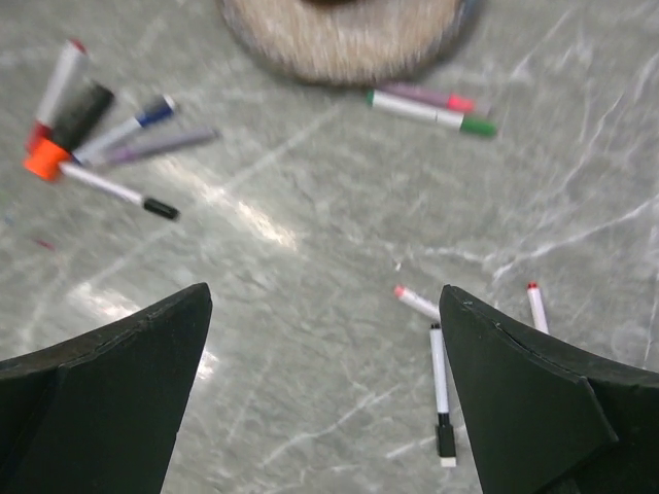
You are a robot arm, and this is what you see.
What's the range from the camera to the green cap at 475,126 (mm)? approximately 379 millimeters
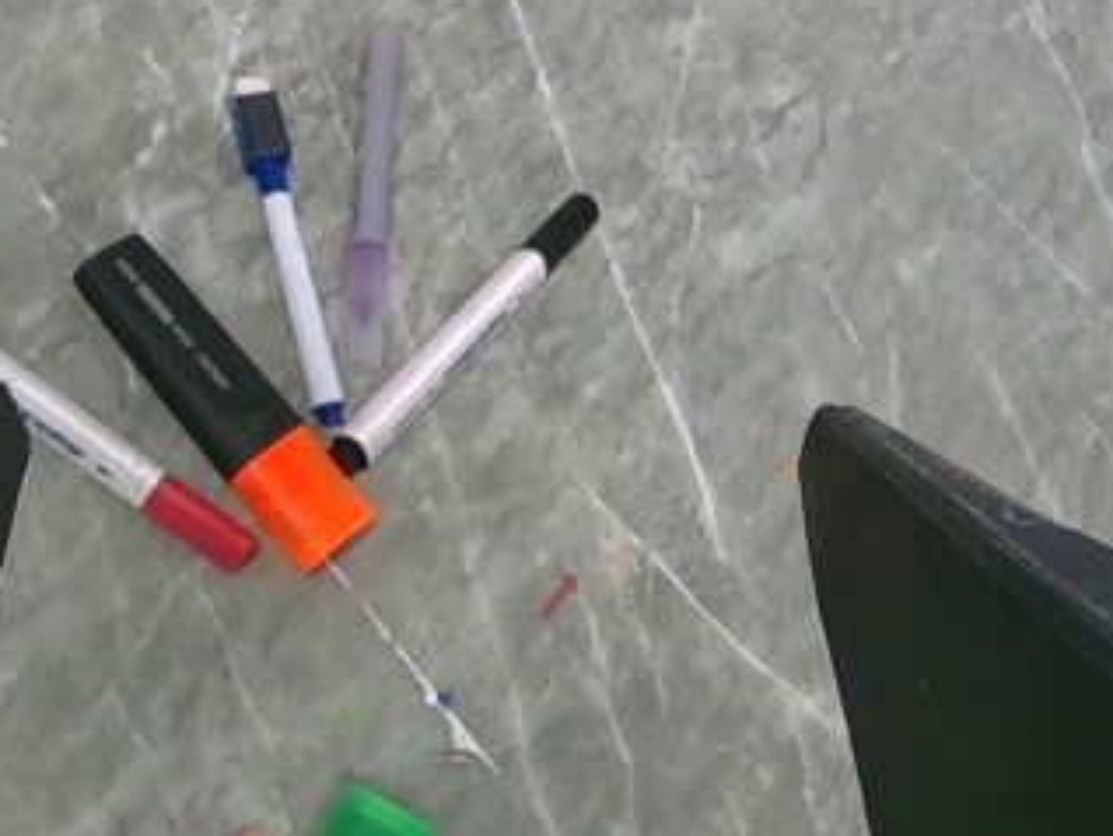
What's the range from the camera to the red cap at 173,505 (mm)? approximately 362 millimeters
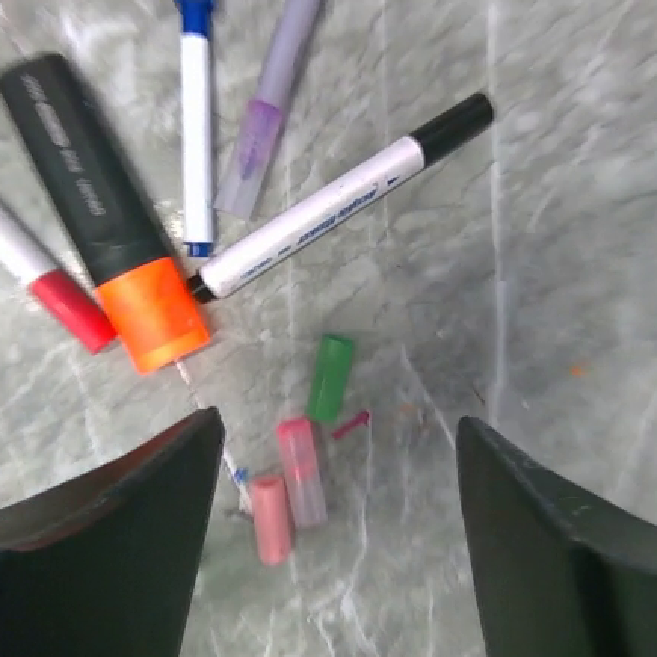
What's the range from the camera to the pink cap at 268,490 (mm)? approximately 215 millimeters
